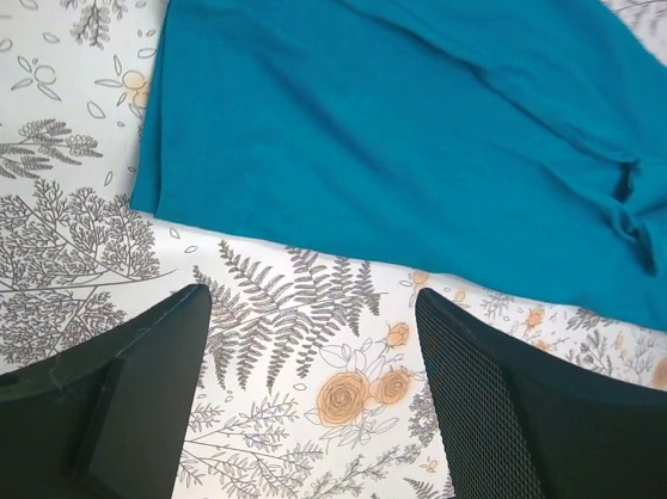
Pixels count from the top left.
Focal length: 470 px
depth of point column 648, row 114 Approximately 393 mm.
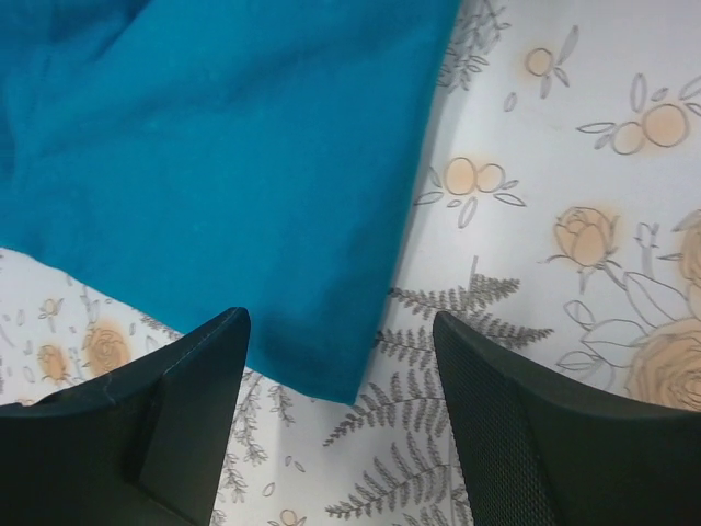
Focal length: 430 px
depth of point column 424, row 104 Approximately 139 mm.
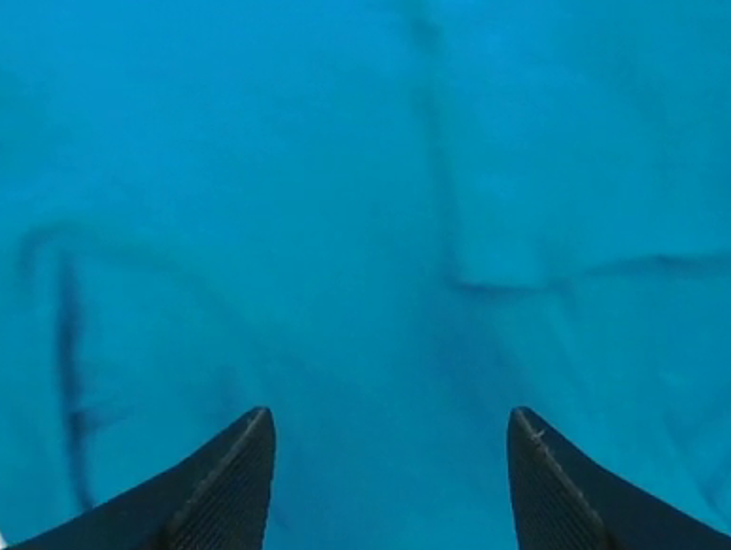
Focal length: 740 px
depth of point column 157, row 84 Approximately 244 mm.
